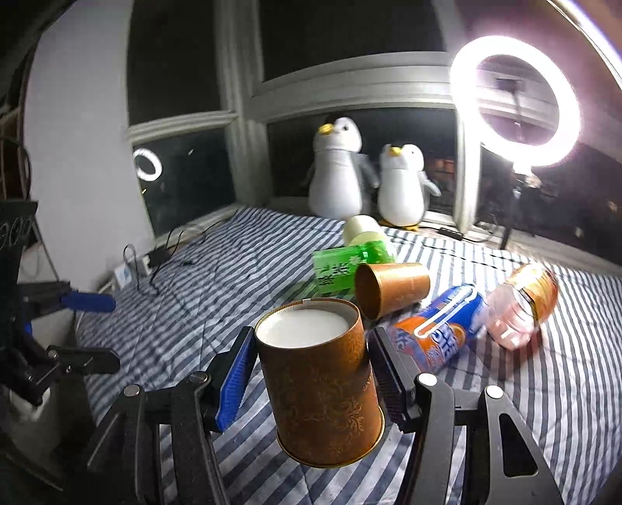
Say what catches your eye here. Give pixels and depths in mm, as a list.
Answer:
- green carton (342, 267): 333 mm
- cup (323, 385): 92 mm

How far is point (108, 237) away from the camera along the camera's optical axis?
1.567ft

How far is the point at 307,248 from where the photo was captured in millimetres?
502

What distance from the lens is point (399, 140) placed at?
558 mm

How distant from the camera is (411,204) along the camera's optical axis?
52.5 centimetres

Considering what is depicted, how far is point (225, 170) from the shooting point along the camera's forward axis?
822 mm

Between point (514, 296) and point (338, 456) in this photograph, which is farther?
point (514, 296)

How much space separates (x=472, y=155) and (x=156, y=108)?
904mm

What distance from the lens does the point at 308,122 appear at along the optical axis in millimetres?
685

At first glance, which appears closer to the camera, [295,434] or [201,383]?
[201,383]

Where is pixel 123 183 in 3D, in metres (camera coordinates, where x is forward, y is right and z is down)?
(0.484, -0.528, -0.238)

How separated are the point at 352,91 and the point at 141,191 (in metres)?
0.662

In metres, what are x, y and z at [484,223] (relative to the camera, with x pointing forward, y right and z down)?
(0.502, 0.451, -0.119)

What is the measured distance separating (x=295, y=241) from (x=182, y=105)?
0.627m

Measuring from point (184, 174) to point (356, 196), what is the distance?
0.565 m

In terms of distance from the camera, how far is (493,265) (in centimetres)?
36.4

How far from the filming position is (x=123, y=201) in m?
0.498

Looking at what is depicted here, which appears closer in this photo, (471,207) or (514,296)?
(514,296)
